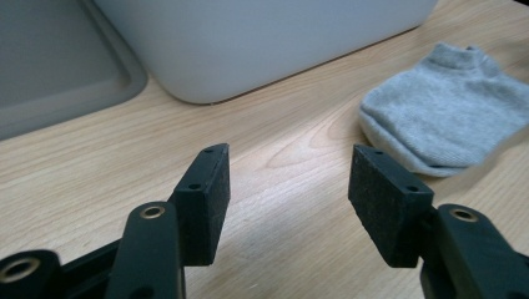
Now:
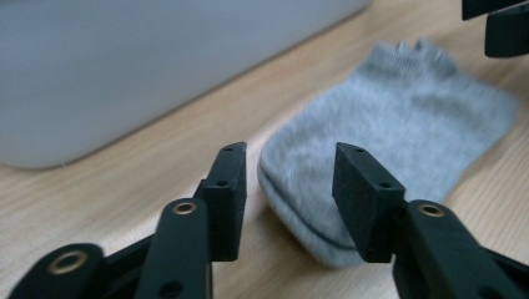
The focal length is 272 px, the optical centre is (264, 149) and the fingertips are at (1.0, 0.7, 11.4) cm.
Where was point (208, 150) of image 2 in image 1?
[310, 107]
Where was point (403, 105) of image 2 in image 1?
[459, 88]
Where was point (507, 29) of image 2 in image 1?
out of view
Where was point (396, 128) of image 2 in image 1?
[454, 103]
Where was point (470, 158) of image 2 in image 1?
[516, 128]
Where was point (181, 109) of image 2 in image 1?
[286, 79]
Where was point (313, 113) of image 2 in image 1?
[393, 85]
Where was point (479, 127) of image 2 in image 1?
[522, 107]
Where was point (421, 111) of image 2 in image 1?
[474, 93]
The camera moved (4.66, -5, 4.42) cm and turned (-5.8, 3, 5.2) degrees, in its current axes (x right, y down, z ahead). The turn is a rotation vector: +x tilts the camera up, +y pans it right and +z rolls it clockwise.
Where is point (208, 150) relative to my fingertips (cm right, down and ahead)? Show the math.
Same point in image 1: (310, 107)
Lens distortion: small
With the camera's turn undone = (310, 107) rotated by (5.8, -3, -5.2) degrees = (291, 75)
Parallax in x = 291 - 208 = 83 px
Pixels from centre = 291 - 264 = 27 px
Depth = (focal length * move right - pixels from centre * move ahead) / parallax = (272 * 4.66 - 27 * 4.42) / 83 = (1267.52 - 119.34) / 83 = 1148.18 / 83 = 13.8 cm
Right of the camera = (x - centre x) * depth / focal length = (208 - 264) * 13.8 / 272 = -2.8 cm
Down from the camera = (y - centre y) * depth / focal length = (150 - 149) * 13.8 / 272 = 0.1 cm
Offset = (right, down, depth) - fingertips = (-2.8, 0.1, 13.8) - (1.0, 0.7, 11.4) = (-3.8, -0.6, 2.4) cm
Would the fingertips close on that exact spot? no
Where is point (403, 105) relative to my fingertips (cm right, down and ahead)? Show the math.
Same point in image 1: (459, 88)
Lens distortion: small
With the camera's turn undone = (459, 88) rotated by (5.8, -3, -5.2) degrees = (436, 44)
Parallax in y = 44 - 105 = -61 px
Pixels from centre = 44 - 149 = -105 px
Depth = (focal length * move down - pixels from centre * move ahead) / parallax = (272 * (-5) - (-105) * 4.42) / (-61) = (-1360 - (-464.1)) / (-61) = -895.9 / (-61) = 14.7 cm
Right of the camera = (x - centre x) * depth / focal length = (403 - 264) * 14.7 / 272 = 7.5 cm
Down from the camera = (y - centre y) * depth / focal length = (105 - 149) * 14.7 / 272 = -2.4 cm
Offset = (right, down, depth) - fingertips = (7.5, -2.4, 14.7) - (1.0, 0.7, 11.4) = (6.5, -3.1, 3.3) cm
Would the fingertips close on that exact spot? no
